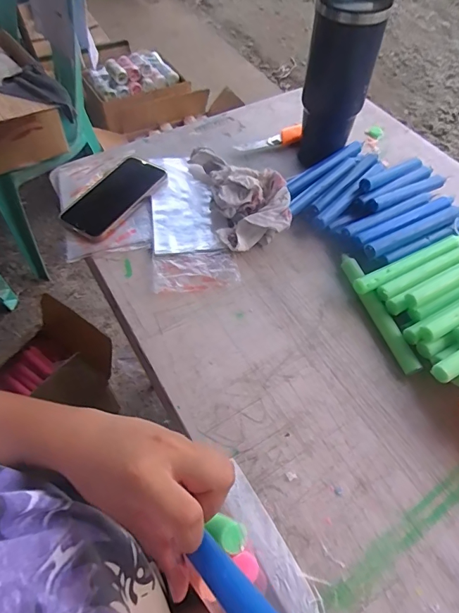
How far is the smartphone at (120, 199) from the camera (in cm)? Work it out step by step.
Edge pixels: (74, 231), (153, 164)
Real size across the view ~ 14.9 cm
Size in the image = sqrt((153 - 74)**2 + (231 - 164)**2) = 104 px
Focal length ~ 400 px
Distance = focal length * real size / size in the image = 400 * 14.9 / 104 = 57.3 cm
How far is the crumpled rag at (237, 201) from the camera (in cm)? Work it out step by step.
Edge pixels: (202, 147), (247, 251)
Real size across the view ~ 15.7 cm
Size in the image = sqrt((247 - 202)**2 + (251 - 147)**2) = 113 px
Distance = focal length * real size / size in the image = 400 * 15.7 / 113 = 55.6 cm
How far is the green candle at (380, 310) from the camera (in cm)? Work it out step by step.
Edge pixels: (342, 256), (415, 373)
Real size across the view ~ 16.1 cm
Size in the image = sqrt((415 - 342)**2 + (373 - 256)**2) = 138 px
Distance = focal length * real size / size in the image = 400 * 16.1 / 138 = 46.7 cm
